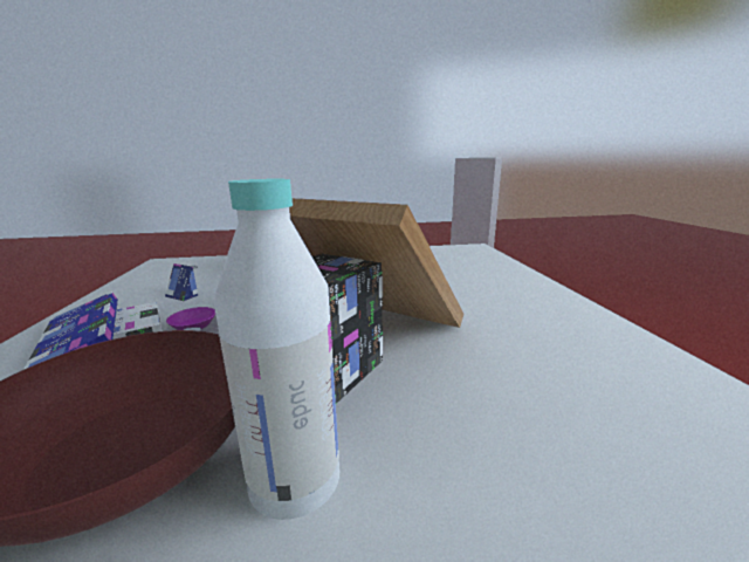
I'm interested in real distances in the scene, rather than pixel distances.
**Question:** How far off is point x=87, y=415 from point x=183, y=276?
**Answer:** 29.8 cm

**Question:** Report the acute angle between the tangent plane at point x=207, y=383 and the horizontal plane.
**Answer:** 36°

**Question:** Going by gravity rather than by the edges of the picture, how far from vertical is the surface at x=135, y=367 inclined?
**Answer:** 39°

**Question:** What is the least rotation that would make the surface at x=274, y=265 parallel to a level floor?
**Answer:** 65°

